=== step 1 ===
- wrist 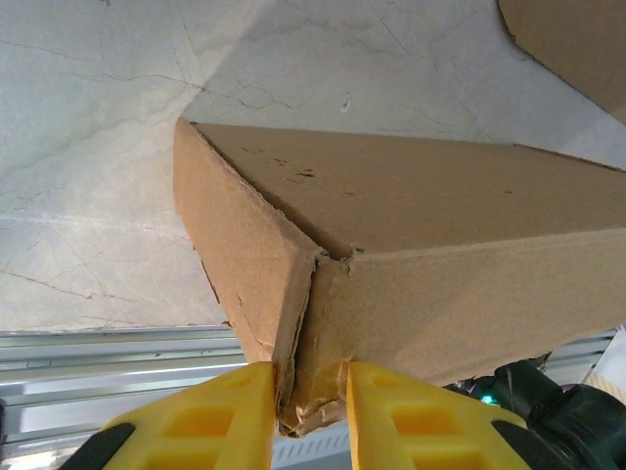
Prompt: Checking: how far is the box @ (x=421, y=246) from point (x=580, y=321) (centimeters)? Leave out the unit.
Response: 12.1

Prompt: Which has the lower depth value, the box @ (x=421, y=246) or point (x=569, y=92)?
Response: box @ (x=421, y=246)

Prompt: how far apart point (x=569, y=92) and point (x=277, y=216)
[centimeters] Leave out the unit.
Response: 35.3

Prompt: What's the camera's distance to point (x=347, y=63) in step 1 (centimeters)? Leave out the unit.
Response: 22.9

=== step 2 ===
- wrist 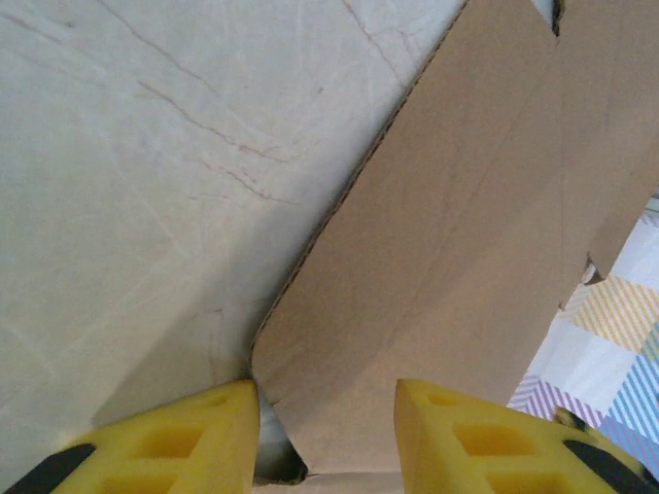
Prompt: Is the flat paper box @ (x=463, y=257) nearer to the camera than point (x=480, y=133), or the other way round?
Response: point (x=480, y=133)

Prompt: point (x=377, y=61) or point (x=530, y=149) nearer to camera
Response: point (x=377, y=61)

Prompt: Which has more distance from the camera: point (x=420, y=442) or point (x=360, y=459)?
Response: point (x=360, y=459)

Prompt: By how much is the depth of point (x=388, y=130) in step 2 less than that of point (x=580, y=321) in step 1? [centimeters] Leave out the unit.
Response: 7.3

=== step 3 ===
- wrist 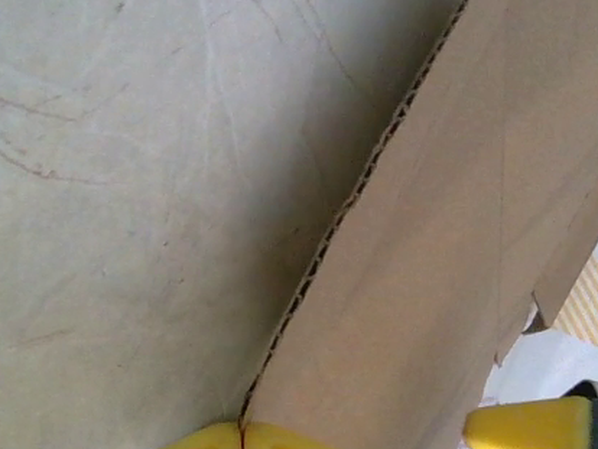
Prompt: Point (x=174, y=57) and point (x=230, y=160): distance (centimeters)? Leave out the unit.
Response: 2.1

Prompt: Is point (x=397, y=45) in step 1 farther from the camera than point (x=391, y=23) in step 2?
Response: yes

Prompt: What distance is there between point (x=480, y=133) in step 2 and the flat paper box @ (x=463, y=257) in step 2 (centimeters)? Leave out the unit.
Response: 4.8

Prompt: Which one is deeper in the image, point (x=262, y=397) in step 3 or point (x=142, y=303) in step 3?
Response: point (x=262, y=397) in step 3

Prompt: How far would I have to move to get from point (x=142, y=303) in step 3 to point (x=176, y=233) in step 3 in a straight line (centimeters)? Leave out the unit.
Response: 1.2

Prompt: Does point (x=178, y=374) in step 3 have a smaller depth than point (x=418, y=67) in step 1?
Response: yes

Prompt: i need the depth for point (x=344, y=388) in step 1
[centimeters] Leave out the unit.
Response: 9.7

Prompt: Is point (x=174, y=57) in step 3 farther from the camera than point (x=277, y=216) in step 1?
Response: no

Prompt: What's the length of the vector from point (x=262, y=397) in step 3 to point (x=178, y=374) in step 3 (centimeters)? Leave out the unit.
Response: 2.0

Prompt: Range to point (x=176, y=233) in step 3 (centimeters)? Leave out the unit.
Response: 8.6

